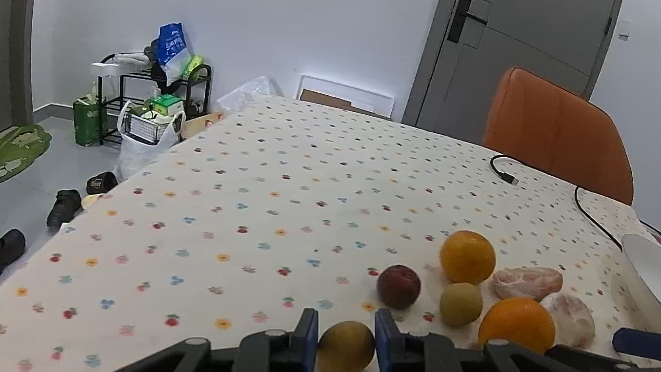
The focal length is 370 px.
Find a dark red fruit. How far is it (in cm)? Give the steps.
Pixel: (396, 283)
Edge pixels: (383, 302), (414, 271)
Size in pixels = √((414 − 383)² + (302 − 271)²) = 44 px
True size ≈ 2.5 cm
Depth = focal length × true size / size in pixels = 370 × 2.5 / 44 = 21.0 cm
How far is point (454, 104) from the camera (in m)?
1.619
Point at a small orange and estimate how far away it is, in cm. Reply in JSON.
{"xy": [521, 320], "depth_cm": 17.2}
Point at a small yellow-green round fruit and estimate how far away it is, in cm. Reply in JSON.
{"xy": [345, 349], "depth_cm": 13.8}
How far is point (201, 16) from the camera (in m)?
1.492
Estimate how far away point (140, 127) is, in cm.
138.8
